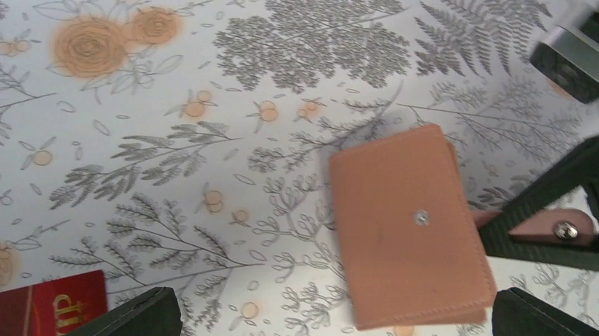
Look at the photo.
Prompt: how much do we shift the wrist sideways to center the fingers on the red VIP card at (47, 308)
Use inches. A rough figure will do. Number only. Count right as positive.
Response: -6

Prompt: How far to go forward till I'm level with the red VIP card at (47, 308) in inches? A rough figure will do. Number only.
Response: 2

